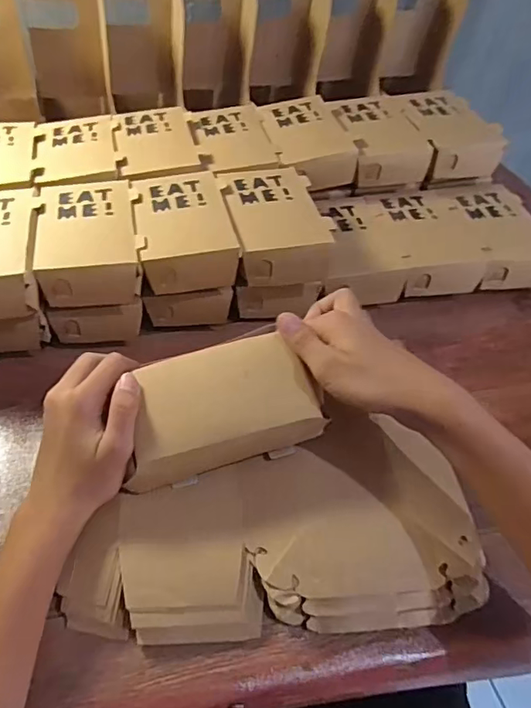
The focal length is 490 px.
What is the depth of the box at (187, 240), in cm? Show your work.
Edge pixels: (187, 173), (186, 293)
Actual size ~ 12.1 cm
Size in pixels = sqrt((187 - 186)**2 + (293 - 173)**2) = 120 px
Depth = focal length * actual size / size in pixels = 490 * 12.1 / 120 = 49.4 cm
